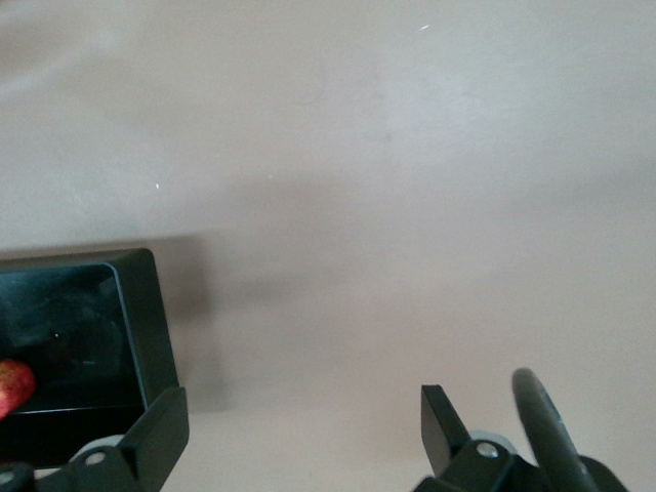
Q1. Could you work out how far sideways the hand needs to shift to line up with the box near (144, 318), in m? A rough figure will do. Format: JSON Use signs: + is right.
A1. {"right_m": -0.20}

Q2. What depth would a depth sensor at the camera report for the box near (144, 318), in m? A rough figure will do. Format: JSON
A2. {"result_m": 0.45}

